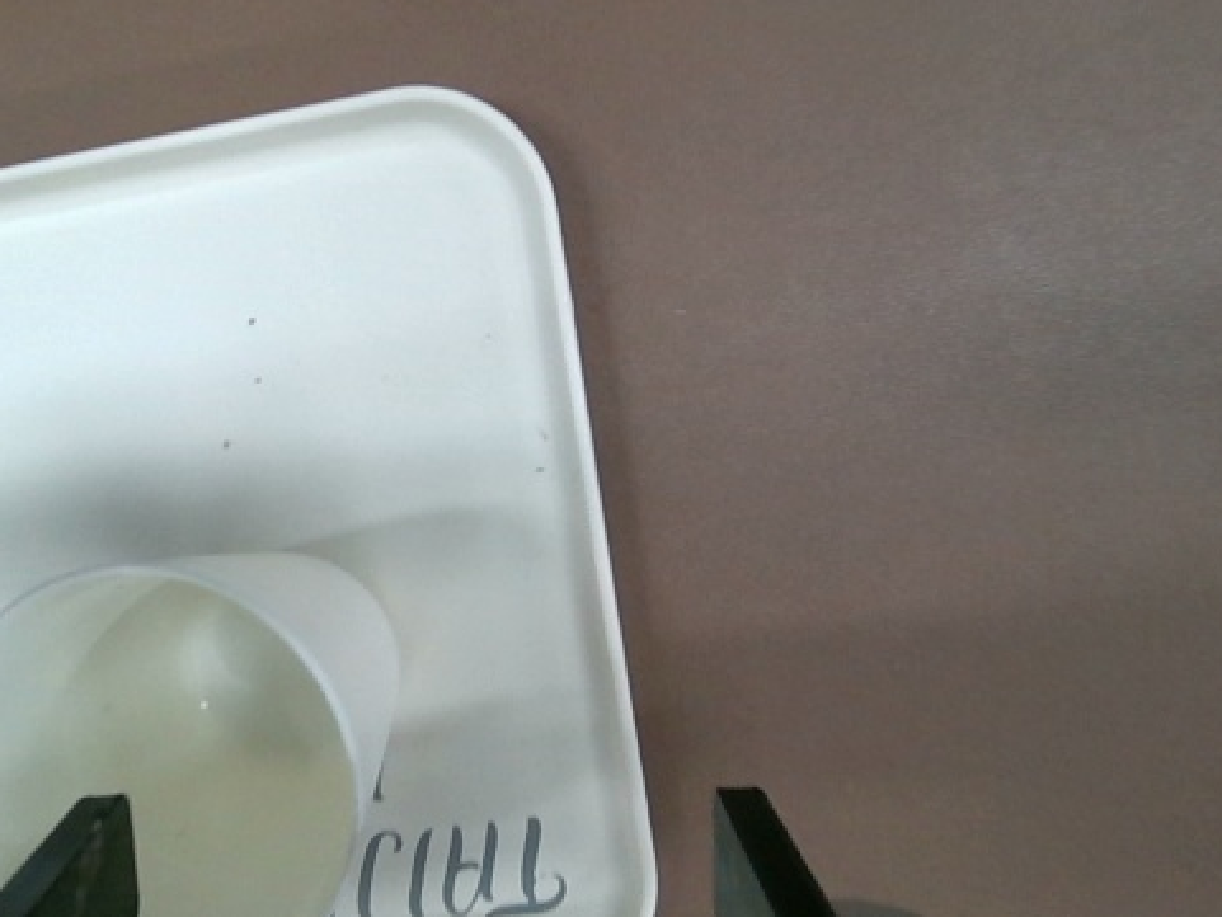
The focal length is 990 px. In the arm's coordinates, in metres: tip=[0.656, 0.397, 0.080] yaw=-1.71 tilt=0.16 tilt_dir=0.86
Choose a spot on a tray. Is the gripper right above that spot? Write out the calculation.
Tray: pixel (283, 331)
Going straight down, the gripper lands at: (484, 686)
Gap right in the picture: about -0.050 m
Gap up in the picture: about 0.087 m
Picture right, in the arm's axes = (cos(yaw), sin(yaw)) = (cos(-1.71), sin(-1.71)) = (-0.139, -0.990)
Picture up, in the arm's axes = (-sin(yaw), cos(yaw)) = (0.990, -0.139)
Move = gap right * picture right + gap up * picture up = -0.050 * (-0.139, -0.990) + 0.087 * (0.990, -0.139) = (0.093, 0.037) m
New position = tip + move = (0.656, 0.397) + (0.093, 0.037) = (0.749, 0.434) m
Distance to move = sqrt(0.093^2 + 0.037^2) = 0.100 m
Lined up (within 0.02 m)? 0.100 >= 0.02, so no
